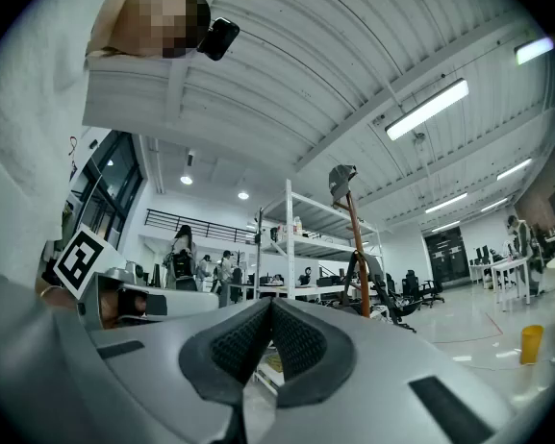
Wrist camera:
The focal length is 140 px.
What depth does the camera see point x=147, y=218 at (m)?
4.923 m
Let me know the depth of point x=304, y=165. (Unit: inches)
83.2 in
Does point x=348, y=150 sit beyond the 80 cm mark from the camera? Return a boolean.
True
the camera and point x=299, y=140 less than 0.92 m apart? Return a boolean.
False
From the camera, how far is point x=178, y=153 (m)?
3.880 m
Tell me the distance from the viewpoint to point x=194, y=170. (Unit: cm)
454.2 cm
